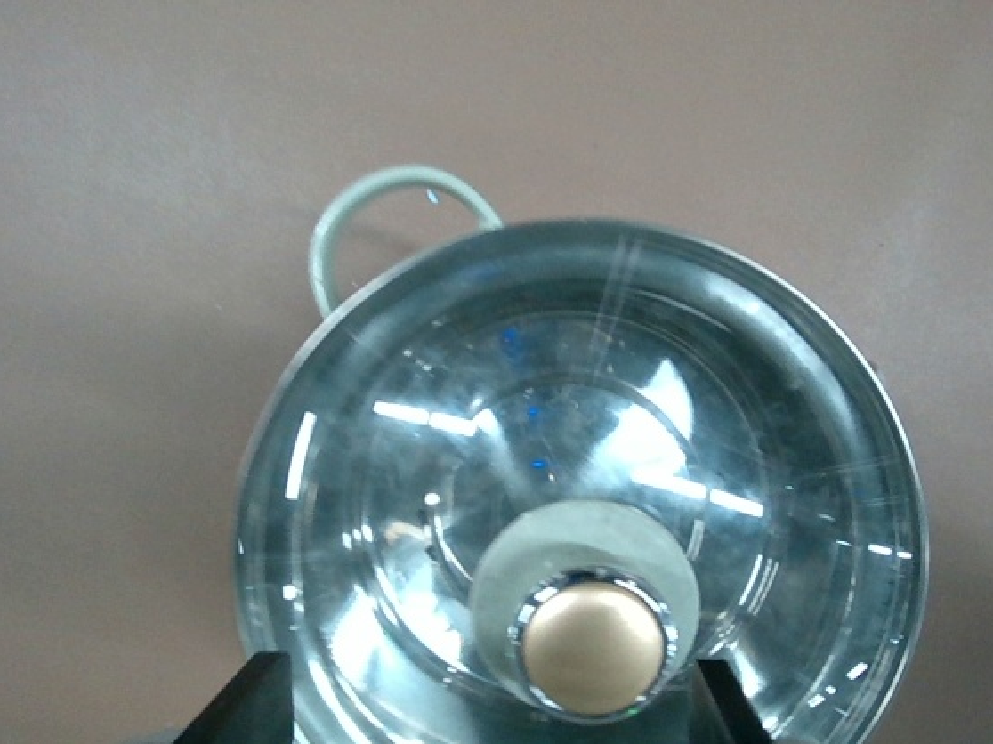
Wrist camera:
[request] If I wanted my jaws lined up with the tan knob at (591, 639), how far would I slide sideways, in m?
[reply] right 0.025 m
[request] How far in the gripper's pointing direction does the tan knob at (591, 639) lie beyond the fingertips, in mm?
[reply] approximately 20 mm
